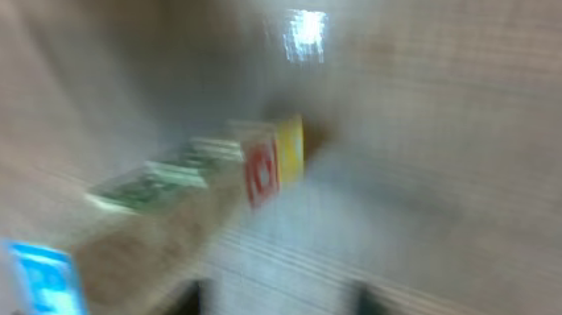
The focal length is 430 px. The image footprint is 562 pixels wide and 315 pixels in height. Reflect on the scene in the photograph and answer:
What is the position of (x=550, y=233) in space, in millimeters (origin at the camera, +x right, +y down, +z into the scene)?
(123, 35, 195)

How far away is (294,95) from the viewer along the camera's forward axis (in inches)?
9.38

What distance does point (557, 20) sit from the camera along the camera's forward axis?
0.558 ft

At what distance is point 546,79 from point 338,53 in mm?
94

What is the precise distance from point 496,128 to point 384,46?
0.209 feet

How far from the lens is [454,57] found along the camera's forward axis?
193 mm

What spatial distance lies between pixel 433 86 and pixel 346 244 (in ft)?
0.339

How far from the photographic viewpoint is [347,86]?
22.2 cm

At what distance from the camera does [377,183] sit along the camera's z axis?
22.9cm

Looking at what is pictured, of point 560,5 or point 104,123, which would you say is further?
point 104,123

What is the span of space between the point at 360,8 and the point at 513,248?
13.7 centimetres

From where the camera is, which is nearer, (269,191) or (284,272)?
(269,191)

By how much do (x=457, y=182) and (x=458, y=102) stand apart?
0.130 ft

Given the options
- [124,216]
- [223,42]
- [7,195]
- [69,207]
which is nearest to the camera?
[124,216]

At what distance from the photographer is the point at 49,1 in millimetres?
316

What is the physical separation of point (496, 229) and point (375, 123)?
77mm

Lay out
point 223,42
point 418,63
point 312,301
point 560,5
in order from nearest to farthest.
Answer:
point 560,5 → point 418,63 → point 223,42 → point 312,301

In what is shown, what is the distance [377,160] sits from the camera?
0.739ft

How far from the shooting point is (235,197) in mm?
191

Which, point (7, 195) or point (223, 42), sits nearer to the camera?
point (223, 42)

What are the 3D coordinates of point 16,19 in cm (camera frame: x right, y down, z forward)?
(-21.6, -11.3, 34.2)

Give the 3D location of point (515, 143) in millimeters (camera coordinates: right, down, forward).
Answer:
(105, -7, 191)

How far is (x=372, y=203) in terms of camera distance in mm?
234
